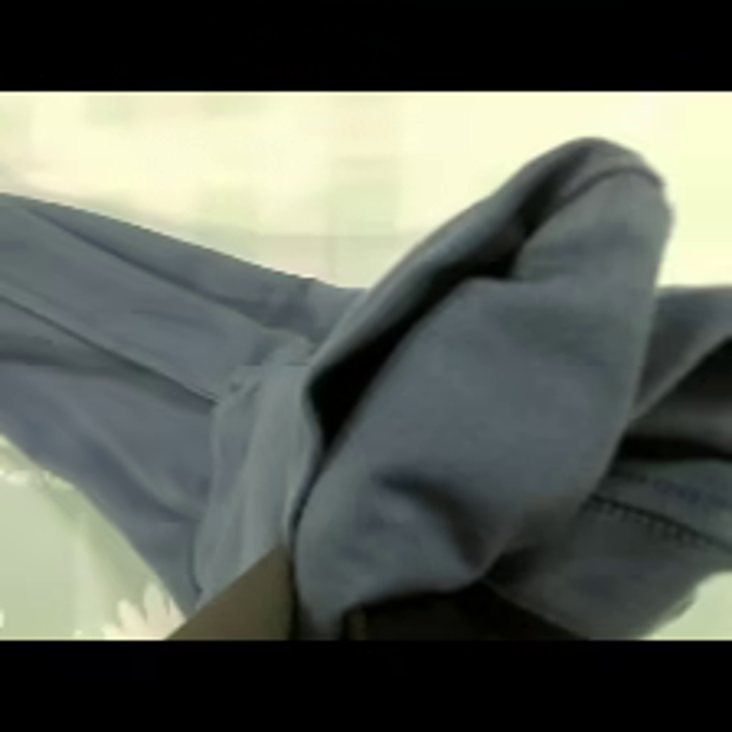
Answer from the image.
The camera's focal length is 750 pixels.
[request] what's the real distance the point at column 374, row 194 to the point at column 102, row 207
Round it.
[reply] roughly 0.17 metres
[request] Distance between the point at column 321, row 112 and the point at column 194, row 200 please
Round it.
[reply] Estimated: 0.09 metres.
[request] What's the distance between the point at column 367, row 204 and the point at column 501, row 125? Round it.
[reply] My estimate is 0.08 metres.
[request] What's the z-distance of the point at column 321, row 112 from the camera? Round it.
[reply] 0.40 metres.
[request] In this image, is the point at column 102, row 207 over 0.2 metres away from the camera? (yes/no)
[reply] Yes
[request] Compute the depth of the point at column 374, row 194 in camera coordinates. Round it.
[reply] Maybe 0.39 metres.
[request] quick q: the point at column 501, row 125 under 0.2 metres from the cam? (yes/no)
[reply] No
